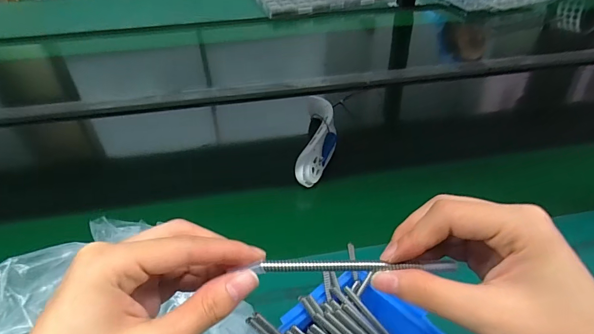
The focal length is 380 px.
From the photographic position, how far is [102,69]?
161.0 centimetres

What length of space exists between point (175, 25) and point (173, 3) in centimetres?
8.2

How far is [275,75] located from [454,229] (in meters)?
1.52

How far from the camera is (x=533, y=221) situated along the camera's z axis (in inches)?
6.72

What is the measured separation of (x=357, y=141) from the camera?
130.4 centimetres

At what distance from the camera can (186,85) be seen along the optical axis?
1682 mm

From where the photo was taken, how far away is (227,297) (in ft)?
0.61

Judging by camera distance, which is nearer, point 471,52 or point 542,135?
point 542,135

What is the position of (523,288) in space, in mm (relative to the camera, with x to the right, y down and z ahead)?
(103, 55, 169)

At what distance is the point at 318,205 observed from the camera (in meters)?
0.55

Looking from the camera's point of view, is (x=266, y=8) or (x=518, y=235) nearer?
(x=518, y=235)

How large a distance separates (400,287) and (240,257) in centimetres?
8.4

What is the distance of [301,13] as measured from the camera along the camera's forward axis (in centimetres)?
112.3

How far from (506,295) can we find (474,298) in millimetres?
14

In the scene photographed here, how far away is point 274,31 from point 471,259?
1062mm

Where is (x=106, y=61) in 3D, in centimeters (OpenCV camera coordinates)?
(-79.4, -43.7, 159.7)

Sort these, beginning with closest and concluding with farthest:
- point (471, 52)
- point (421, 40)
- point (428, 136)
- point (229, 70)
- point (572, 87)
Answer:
point (572, 87) → point (428, 136) → point (229, 70) → point (471, 52) → point (421, 40)

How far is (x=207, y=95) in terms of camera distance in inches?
29.41

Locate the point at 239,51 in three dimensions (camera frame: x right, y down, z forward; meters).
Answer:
(-0.233, -0.467, 1.541)

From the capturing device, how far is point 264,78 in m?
1.61

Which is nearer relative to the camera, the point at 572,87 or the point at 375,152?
the point at 572,87

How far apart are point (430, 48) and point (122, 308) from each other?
209.4 cm

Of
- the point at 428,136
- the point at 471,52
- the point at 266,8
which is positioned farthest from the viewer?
the point at 471,52
